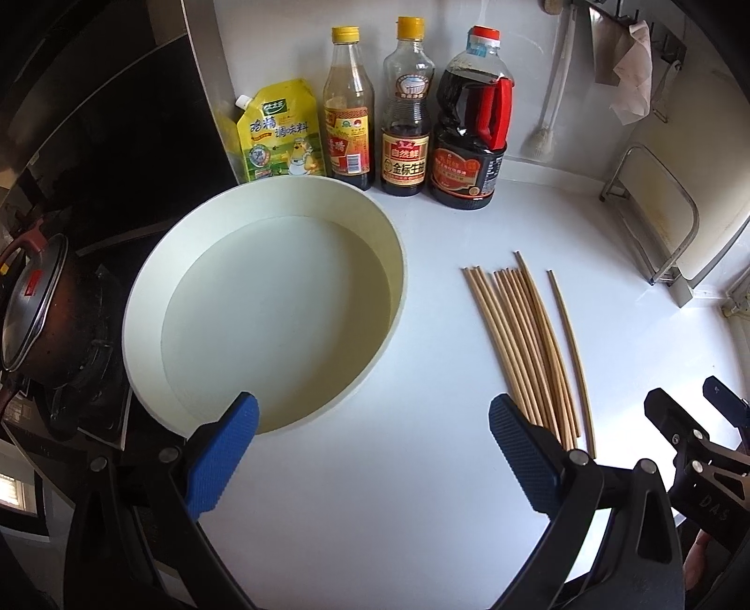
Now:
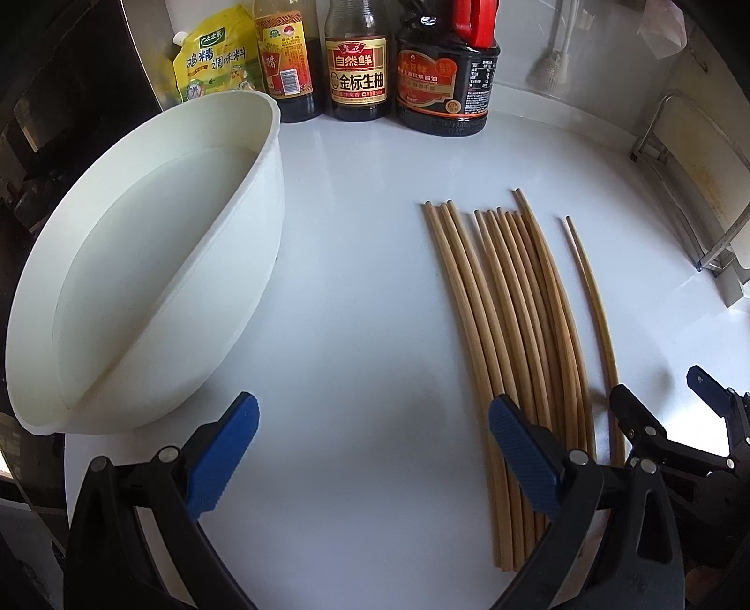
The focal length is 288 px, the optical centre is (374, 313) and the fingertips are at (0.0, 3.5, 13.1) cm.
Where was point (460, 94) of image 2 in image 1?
[479, 182]
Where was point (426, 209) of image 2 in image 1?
[465, 273]
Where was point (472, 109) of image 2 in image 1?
[486, 191]
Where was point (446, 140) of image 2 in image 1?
[465, 213]
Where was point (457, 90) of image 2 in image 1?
[478, 180]
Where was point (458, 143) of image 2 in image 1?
[475, 216]
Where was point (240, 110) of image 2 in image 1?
[330, 192]
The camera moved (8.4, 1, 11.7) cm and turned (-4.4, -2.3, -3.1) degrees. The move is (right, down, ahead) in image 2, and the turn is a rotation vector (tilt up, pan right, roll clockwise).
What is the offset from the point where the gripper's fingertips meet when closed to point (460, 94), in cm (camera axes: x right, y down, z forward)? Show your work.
In image 1: (479, 182)
Lens distortion: too large to triangulate
Depth by eye ≈ 19.5 cm
Right of the camera ≈ 7.7 cm
Down from the camera ≈ -19.8 cm
From the fingertips = (right, down, depth) - fingertips = (7.7, -19.8, 19.5) - (0.0, 3.5, 13.1) = (7.7, -23.3, 6.4) cm
If I closed now, would that point be between the fingertips? no
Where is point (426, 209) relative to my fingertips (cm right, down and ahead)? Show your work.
In image 1: (465, 273)
Lens distortion: too large to triangulate
Depth by eye ≈ 19.4 cm
Right of the camera ≈ 3.7 cm
Down from the camera ≈ -7.5 cm
From the fingertips = (right, down, depth) - fingertips = (3.7, -7.5, 19.4) - (0.0, 3.5, 13.1) = (3.7, -11.0, 6.3) cm
If I closed now, would that point be between the fingertips? no
